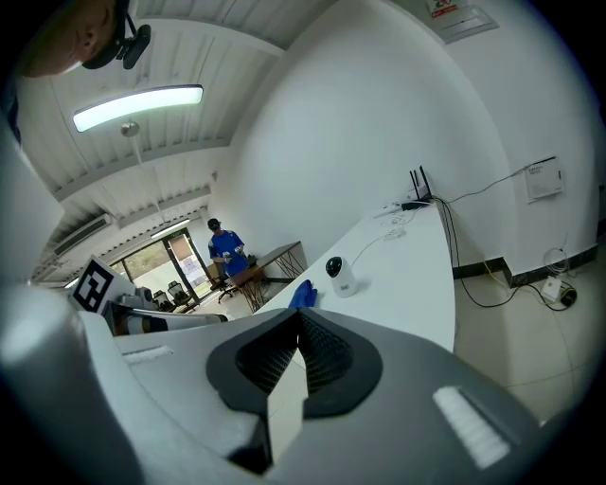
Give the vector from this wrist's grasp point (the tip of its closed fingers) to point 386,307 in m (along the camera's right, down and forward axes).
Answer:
(0.186, 0.093, 0.153)

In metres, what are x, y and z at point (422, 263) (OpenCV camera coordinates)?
(0.321, 0.068, 0.310)

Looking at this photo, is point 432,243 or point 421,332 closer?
point 421,332

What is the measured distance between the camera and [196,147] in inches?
63.18

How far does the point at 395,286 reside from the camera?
0.301 m

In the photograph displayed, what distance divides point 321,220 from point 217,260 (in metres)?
1.574

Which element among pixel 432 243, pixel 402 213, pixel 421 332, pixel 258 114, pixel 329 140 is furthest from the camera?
pixel 258 114

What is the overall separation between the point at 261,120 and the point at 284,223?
51.44 inches

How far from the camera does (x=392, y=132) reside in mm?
767

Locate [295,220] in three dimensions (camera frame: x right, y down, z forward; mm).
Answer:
(-73, -221, 1725)

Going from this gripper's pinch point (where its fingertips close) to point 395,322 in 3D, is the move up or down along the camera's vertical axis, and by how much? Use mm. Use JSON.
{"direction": "down", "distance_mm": 102}

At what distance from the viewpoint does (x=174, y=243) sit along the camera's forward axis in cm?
358.1

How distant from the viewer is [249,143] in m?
1.654

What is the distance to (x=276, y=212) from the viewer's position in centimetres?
188.3

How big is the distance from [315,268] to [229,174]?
8.048ft

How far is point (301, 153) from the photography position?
50.97 inches

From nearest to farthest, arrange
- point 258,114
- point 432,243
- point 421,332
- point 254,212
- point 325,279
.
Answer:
point 421,332 < point 432,243 < point 325,279 < point 258,114 < point 254,212

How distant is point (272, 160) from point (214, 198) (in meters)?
2.407

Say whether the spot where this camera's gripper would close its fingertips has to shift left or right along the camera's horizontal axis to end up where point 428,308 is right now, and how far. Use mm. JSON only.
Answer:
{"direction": "right", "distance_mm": 239}

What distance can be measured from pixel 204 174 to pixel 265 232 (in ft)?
6.448

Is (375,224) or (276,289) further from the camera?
(276,289)

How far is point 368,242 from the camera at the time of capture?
65.2 cm

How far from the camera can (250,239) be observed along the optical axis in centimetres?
268.4

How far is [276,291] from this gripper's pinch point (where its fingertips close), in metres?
2.531

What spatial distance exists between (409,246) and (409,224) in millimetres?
238

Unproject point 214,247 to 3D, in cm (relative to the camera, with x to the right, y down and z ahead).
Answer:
(-126.0, 13.5, 187.2)

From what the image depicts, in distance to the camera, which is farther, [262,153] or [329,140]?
[262,153]
